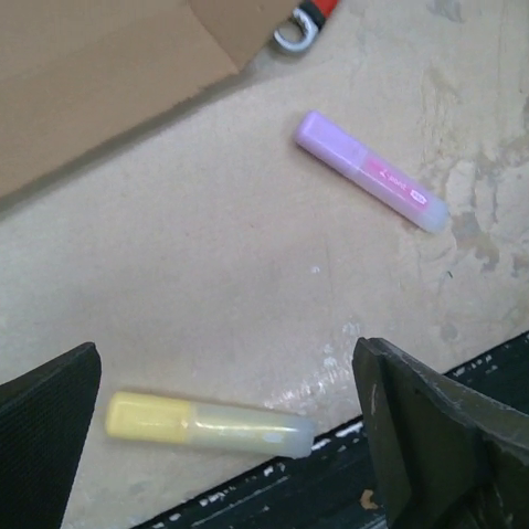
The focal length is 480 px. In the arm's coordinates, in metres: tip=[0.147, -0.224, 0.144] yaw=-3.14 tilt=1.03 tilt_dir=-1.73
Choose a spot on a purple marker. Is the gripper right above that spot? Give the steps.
Purple marker: at (323, 138)
Going straight down, the gripper lands at: (184, 347)
Error right in the picture ≈ 0.077 m
Error up in the picture ≈ 0.128 m
Picture right, in the arm's axes = (cos(yaw), sin(yaw)) = (cos(-3.14), sin(-3.14)) = (-1.000, -0.002)
Picture up, in the arm's axes = (-sin(yaw), cos(yaw)) = (0.002, -1.000)
Move = error right × picture right + error up × picture up = 0.077 × (-1.000, -0.002) + 0.128 × (0.002, -1.000) = (-0.077, -0.128) m
Target = tip + move = (0.147, -0.224) + (-0.077, -0.128) = (0.070, -0.352) m
Length of the move = √((-0.077)² + (-0.128)²) = 0.149 m
Lined up (within 0.02 m)? 0.149 ≥ 0.02, so no
